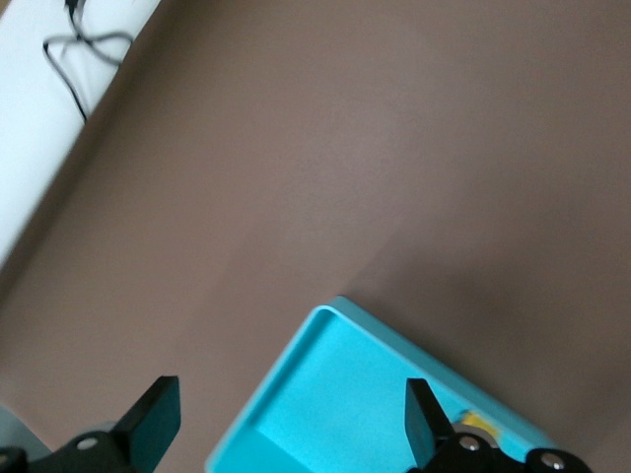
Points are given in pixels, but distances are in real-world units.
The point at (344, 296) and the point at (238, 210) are 17.2 centimetres apart.
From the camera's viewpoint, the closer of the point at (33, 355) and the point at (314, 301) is the point at (314, 301).
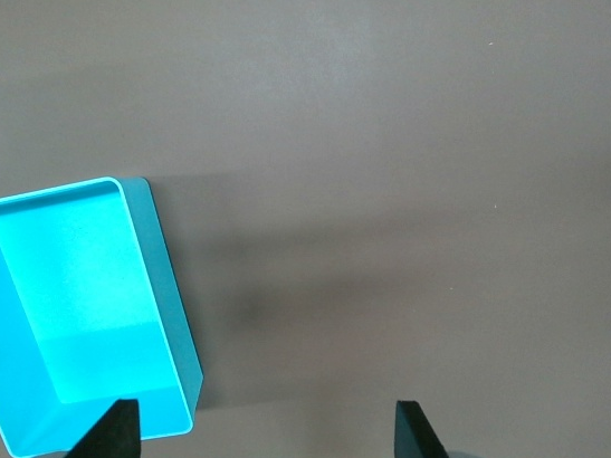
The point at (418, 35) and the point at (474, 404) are 51.1 centimetres apart.
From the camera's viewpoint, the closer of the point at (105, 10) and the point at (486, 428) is the point at (105, 10).
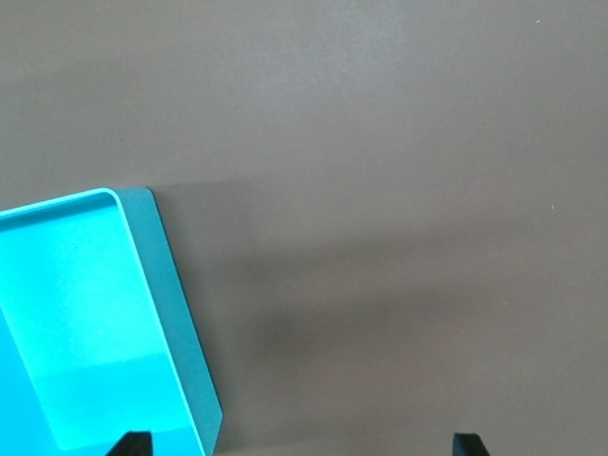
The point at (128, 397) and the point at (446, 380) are 39.2 centimetres apart.
